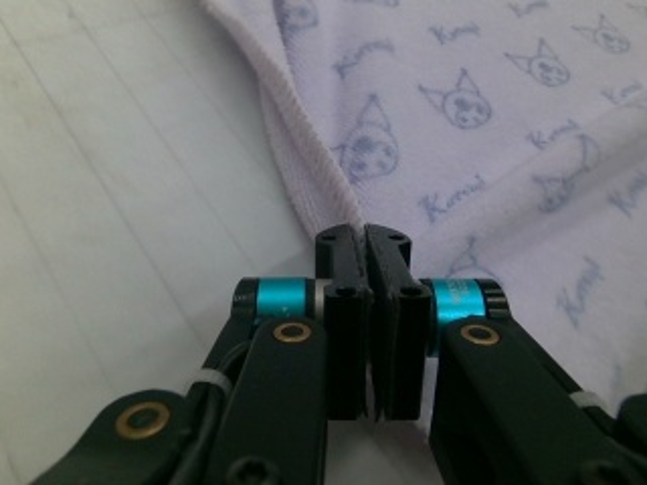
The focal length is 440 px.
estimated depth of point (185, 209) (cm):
12
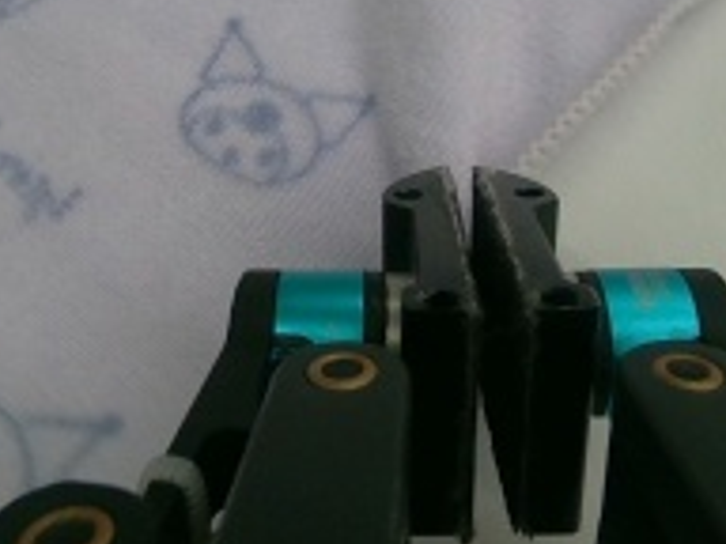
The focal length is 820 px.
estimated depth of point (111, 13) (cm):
16
